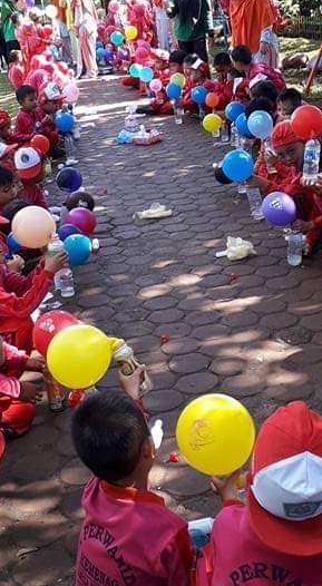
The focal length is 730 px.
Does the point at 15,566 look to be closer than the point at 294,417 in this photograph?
No

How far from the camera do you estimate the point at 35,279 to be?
4.00 metres

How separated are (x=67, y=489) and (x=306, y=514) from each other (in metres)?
1.83

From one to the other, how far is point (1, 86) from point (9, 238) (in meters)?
11.8

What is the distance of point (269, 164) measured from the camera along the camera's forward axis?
5.92 metres

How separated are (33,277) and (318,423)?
2710 mm

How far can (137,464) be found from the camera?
225 cm

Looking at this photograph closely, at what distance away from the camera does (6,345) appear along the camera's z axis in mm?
3557

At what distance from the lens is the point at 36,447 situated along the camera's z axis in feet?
12.0

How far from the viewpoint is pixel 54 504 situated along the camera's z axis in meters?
3.24

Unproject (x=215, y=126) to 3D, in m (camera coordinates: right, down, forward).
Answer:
(0.62, -1.91, 8.21)

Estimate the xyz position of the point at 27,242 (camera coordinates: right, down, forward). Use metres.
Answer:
(-0.81, -0.31, 4.50)

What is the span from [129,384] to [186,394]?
33.5 inches

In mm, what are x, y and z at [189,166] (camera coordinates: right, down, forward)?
(332, -1456, 8306)

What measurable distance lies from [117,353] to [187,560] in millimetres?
1038

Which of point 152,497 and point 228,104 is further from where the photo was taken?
point 228,104

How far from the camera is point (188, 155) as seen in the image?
8.83m

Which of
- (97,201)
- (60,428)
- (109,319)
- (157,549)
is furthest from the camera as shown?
(97,201)

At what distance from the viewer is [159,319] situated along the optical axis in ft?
15.5

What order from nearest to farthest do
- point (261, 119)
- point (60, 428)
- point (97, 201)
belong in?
point (60, 428)
point (261, 119)
point (97, 201)

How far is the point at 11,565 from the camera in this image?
2.96 meters

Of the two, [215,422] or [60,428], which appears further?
[60,428]

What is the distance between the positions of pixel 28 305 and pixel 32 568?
4.47ft
